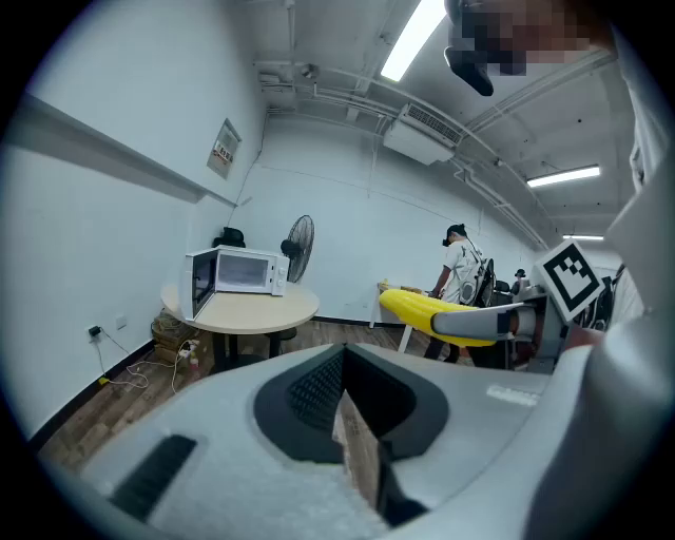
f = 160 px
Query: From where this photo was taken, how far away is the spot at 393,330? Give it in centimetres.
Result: approx. 250 cm
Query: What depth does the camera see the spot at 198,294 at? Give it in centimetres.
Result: approx. 54 cm
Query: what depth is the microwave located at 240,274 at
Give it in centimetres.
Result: approx. 91 cm
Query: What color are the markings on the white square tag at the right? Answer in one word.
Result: Black
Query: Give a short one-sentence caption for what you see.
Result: A gripper holds a yellow object in a white-walled room with a round table, a fan and people in the background.
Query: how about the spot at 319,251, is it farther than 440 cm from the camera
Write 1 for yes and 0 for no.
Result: 0
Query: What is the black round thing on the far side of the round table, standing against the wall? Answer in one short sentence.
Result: It is an electric fan.
